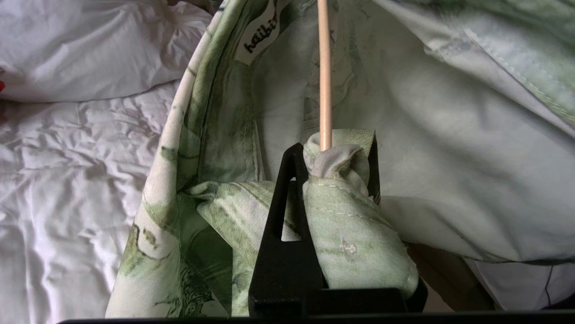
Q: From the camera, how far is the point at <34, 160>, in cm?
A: Estimated at 55 cm.
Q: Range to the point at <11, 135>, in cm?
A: 58 cm, roughly.
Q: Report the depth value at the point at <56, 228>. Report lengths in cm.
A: It's roughly 45 cm from the lens.
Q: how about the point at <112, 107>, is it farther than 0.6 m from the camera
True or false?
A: True
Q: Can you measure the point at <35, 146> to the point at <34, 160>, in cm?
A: My estimate is 5 cm.
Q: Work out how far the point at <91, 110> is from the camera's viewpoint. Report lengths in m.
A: Its depth is about 0.71 m.
